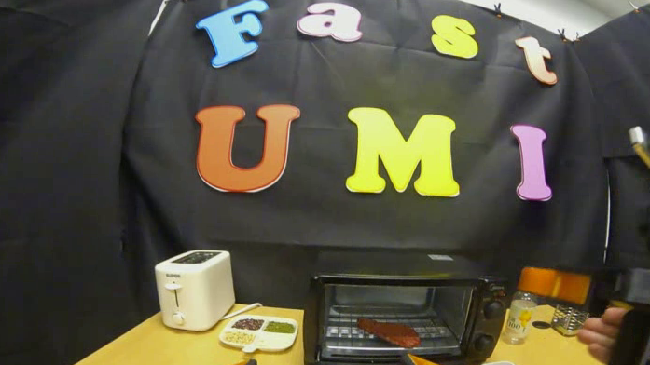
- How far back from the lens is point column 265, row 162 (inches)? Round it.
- Around 33 in.
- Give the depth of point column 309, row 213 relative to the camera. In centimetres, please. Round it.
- Depth: 81 cm.
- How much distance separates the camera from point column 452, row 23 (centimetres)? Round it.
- Depth: 95 cm.
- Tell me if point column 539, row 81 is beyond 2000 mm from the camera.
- No.
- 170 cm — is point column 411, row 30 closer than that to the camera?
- Yes.
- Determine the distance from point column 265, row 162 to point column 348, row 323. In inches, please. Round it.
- Roughly 21 in in a straight line.
